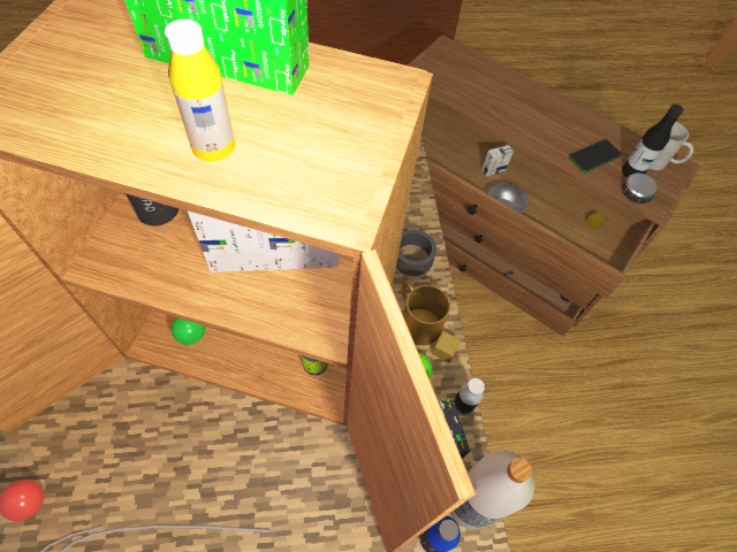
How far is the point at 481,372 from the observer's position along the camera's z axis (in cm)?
185.5

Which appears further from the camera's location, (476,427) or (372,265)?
(476,427)

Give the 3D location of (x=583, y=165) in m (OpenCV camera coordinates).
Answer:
(0.598, -0.309, 1.510)

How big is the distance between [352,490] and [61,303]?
601 millimetres

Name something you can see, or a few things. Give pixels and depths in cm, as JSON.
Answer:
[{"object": "bottle", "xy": [469, 397], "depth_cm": 101.1}, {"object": "block", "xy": [446, 346], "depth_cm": 111.8}]

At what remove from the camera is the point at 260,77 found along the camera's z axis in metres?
0.622

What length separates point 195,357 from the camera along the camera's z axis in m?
1.103

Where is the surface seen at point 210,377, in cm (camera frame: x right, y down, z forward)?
(-31.6, 20.4, 108.3)

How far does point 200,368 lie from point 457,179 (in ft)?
2.739

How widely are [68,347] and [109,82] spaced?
546mm

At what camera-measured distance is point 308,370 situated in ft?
3.556

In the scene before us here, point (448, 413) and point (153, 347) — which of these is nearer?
point (448, 413)

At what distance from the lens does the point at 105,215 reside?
0.899 meters

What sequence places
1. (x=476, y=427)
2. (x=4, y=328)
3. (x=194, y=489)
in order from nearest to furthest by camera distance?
(x=4, y=328) < (x=194, y=489) < (x=476, y=427)

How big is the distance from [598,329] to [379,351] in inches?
64.03

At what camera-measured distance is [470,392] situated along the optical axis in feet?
3.276

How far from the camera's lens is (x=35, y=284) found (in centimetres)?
81.4

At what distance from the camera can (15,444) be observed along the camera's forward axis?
1012 mm
